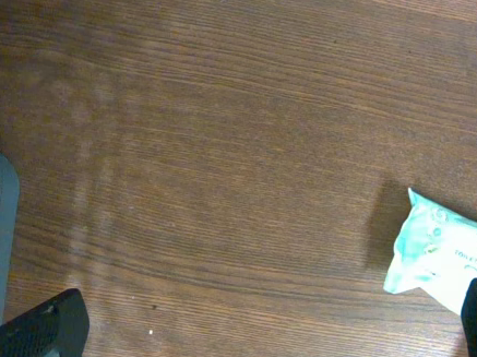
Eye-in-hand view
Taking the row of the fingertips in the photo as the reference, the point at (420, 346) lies below it.
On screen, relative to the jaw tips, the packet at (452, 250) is higher.
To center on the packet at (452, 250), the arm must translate right.
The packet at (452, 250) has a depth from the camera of 26.3 cm.
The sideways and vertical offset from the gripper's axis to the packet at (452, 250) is 13.9 cm to the right and 8.9 cm down.
